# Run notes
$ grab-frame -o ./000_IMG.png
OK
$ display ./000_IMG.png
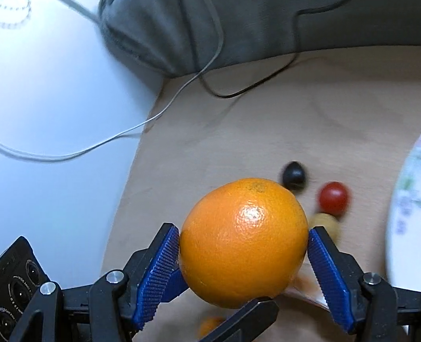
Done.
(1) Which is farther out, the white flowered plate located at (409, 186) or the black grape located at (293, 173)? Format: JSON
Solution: {"result": "black grape"}
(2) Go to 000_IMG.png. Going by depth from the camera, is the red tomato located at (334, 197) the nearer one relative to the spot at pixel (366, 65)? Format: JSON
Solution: {"result": true}
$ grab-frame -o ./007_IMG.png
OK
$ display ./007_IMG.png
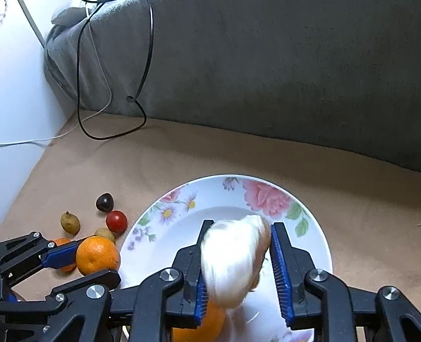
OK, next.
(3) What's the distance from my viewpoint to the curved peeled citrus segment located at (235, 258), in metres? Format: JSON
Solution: {"result_m": 0.090}
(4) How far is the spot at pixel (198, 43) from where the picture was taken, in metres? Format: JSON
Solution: {"result_m": 0.210}
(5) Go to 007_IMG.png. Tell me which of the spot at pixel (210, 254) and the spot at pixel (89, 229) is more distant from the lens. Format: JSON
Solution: {"result": "spot at pixel (89, 229)"}
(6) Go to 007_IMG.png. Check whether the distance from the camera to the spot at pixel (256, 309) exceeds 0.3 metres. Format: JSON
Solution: {"result": false}
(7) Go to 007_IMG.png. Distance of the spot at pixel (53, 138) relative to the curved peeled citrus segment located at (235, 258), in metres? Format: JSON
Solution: {"result_m": 0.542}
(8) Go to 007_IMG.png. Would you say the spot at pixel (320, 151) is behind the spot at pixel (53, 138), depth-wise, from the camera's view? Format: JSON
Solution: {"result": false}
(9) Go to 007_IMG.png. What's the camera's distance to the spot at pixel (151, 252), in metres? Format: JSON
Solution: {"result_m": 0.213}
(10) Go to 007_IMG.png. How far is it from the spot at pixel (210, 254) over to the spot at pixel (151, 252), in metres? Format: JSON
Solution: {"result_m": 0.142}
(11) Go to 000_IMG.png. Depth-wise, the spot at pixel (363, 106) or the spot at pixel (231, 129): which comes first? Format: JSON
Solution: {"result": "spot at pixel (363, 106)"}
